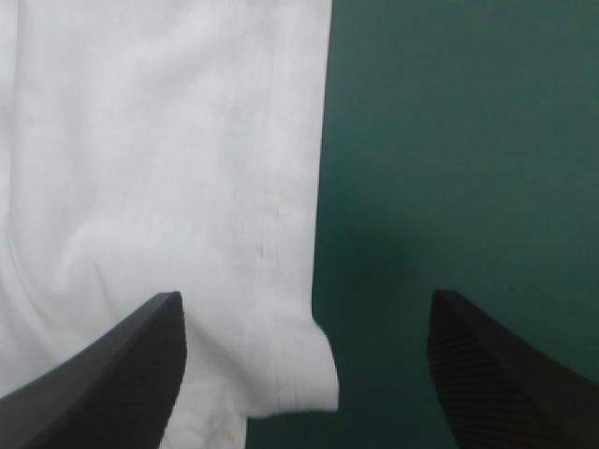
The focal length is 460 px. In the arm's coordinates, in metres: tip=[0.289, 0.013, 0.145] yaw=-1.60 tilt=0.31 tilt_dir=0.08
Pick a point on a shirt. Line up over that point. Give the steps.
Shirt: pixel (168, 187)
Where the gripper would land: (307, 272)
Offset right in the picture ≈ -0.057 m
Offset up in the picture ≈ 0.034 m
Picture right, in the arm's axes = (cos(yaw), sin(yaw)) = (cos(-1.60), sin(-1.60)) = (-0.029, -1.000)
Picture up, in the arm's axes = (-sin(yaw), cos(yaw)) = (1.000, -0.029)
Move = offset right · picture right + offset up · picture up = -0.057 · (-0.029, -1.000) + 0.034 · (1.000, -0.029) = (0.036, 0.056) m
New position = tip + move = (0.289, 0.013) + (0.036, 0.056) = (0.325, 0.069) m
Distance to move = √(0.036² + 0.056²) = 0.067 m
Lined up to begin with (within 0.02 m)? 0.067 ≥ 0.02, so no
